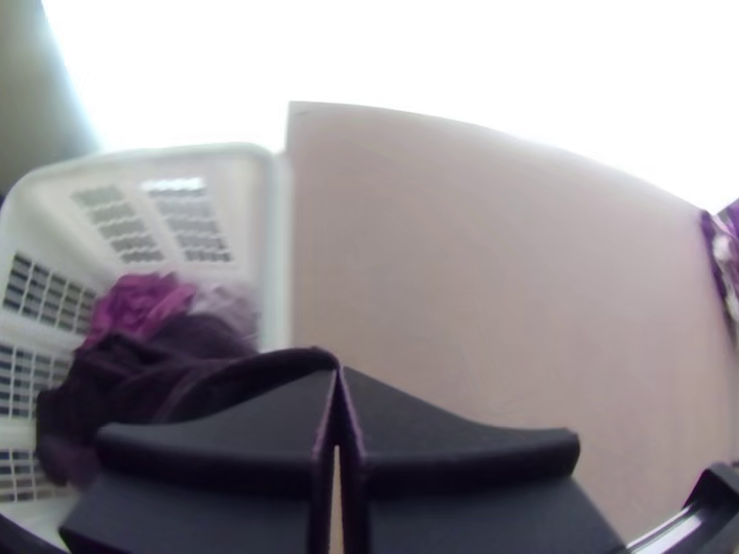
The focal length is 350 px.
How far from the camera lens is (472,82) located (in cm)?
52.0

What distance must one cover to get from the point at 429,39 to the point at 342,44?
13.4 cm

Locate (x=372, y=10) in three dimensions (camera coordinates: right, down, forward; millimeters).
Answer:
(14, -381, 403)

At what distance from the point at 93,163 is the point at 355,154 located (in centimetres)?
31.1

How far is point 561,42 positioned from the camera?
0.425 meters

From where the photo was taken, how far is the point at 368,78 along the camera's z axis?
51.2cm

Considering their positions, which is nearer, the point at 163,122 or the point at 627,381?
the point at 627,381

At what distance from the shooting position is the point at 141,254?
1.575 feet

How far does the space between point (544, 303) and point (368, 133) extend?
0.933ft

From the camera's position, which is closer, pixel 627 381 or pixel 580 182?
pixel 627 381

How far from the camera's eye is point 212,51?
1.431ft

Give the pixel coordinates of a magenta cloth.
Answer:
[140, 306]

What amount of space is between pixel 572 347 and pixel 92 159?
60.1 cm

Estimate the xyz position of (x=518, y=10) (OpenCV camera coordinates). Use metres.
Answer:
(0.236, -0.398, 0.386)

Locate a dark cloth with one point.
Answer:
(207,358)

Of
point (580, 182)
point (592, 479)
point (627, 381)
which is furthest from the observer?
point (580, 182)

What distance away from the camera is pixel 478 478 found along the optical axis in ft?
0.129

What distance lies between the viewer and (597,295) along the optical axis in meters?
0.398

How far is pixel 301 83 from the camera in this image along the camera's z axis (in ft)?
1.687
